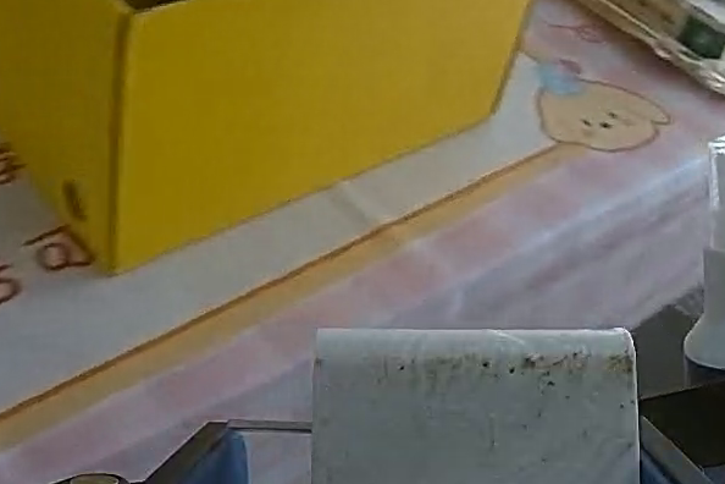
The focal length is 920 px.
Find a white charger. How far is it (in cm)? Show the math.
Location: (475, 463)
Edge pixels: (310, 467), (640, 467)
Size in pixels = 640 - 310 = 330 px
Real size ≈ 4.6 cm
Distance = focal length × real size / size in pixels = 920 × 4.6 / 330 = 12.8 cm
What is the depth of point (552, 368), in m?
0.13
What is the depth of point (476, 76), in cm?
46.6
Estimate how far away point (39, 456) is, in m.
0.28
